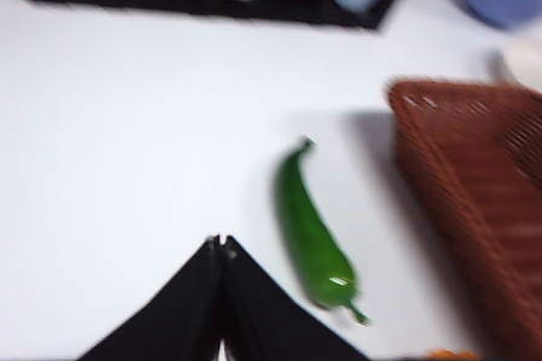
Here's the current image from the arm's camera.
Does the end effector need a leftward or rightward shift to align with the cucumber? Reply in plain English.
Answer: It's right for the cucumber.
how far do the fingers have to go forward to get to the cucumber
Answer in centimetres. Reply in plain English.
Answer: I'd say 21.0 centimeters.
